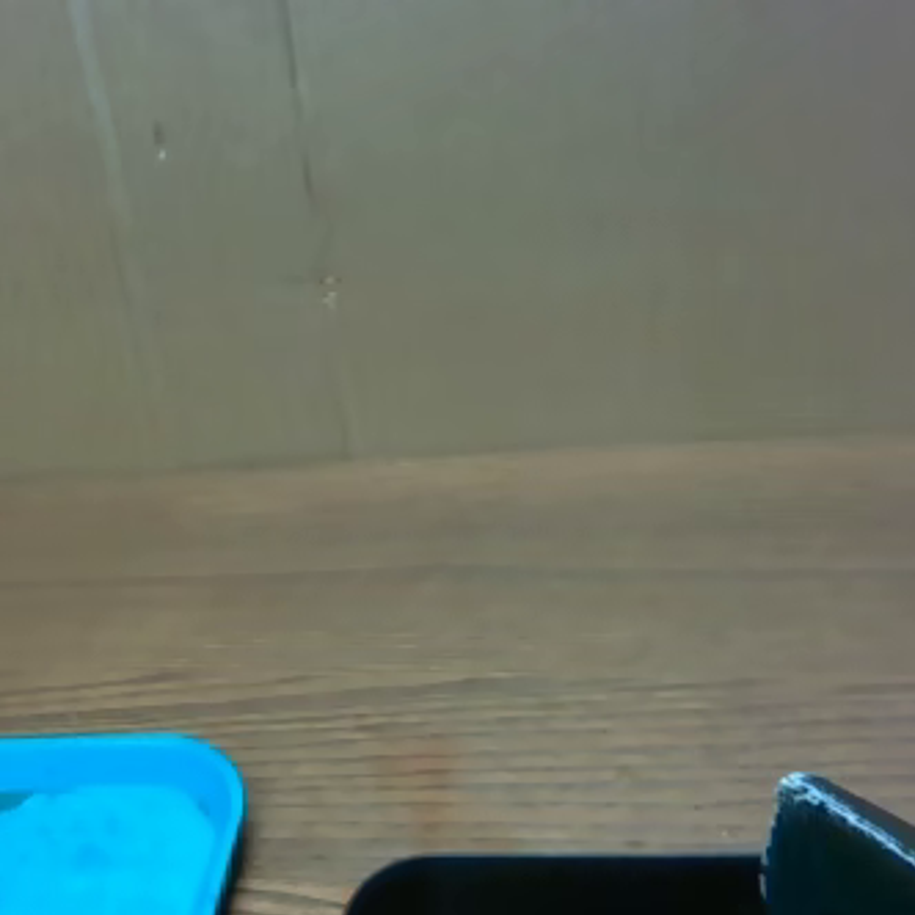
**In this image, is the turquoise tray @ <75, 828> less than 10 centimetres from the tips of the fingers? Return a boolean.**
false

